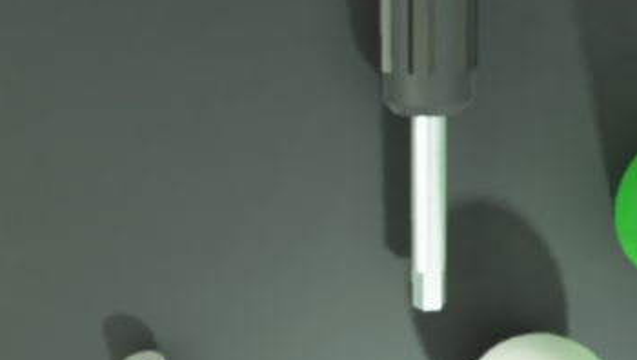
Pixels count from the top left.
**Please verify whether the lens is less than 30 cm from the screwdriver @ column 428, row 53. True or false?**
True.

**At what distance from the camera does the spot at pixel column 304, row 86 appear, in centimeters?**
Approximately 21.3 cm.

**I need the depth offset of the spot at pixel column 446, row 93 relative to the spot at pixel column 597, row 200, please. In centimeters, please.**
Approximately -3.4 cm.

